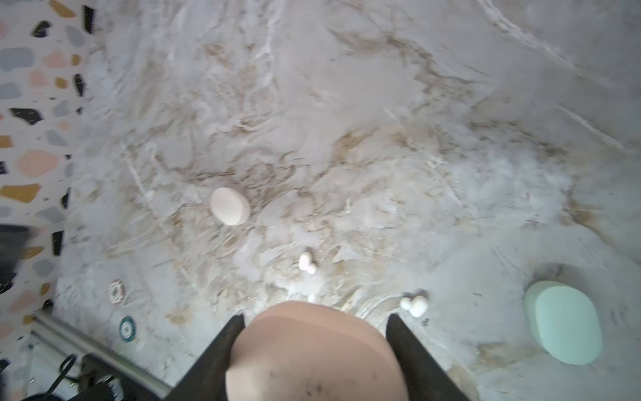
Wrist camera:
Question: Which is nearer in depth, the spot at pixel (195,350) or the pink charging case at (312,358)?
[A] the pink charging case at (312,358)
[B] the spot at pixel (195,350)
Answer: A

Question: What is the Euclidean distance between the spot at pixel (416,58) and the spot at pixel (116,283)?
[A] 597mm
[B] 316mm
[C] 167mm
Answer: A

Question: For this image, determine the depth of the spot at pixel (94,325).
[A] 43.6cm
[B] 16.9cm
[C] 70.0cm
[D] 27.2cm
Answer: A

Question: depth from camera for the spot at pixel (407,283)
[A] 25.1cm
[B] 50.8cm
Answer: A

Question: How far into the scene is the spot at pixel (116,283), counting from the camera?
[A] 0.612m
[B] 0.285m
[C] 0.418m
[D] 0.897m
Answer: C

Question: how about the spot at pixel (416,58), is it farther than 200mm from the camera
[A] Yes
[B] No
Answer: A

